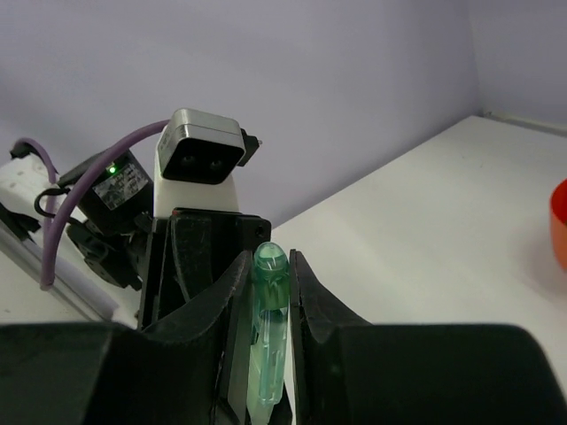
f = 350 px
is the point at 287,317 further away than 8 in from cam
no
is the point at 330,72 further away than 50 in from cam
no
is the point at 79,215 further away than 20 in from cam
no
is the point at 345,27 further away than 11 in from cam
yes
